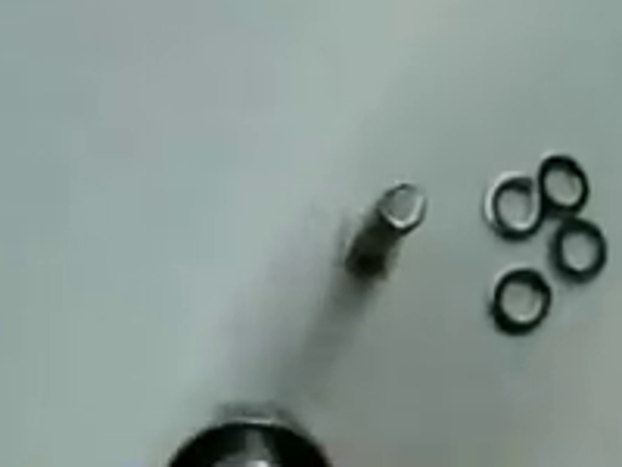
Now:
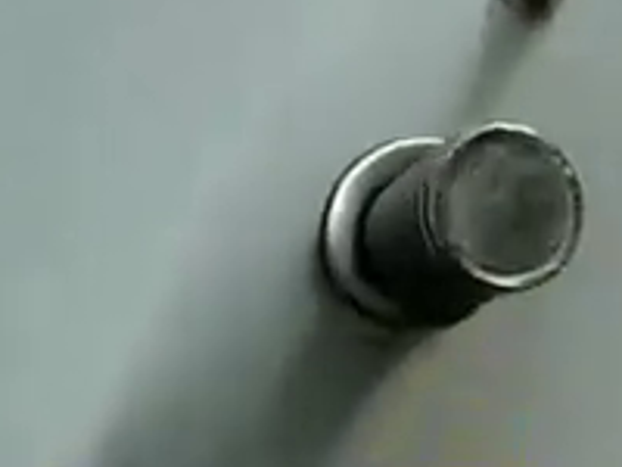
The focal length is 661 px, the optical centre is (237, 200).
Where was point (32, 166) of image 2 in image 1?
out of view
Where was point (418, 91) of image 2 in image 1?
[272, 344]
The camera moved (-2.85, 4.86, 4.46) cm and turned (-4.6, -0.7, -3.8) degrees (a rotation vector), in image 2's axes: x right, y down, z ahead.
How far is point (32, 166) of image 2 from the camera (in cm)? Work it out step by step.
In image 1: out of view, so can't triangulate
Estimated depth ≈ 13.9 cm
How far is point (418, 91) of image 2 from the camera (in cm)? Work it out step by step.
In image 1: (272, 344)
Lens distortion: too large to triangulate
Estimated depth ≈ 13.5 cm
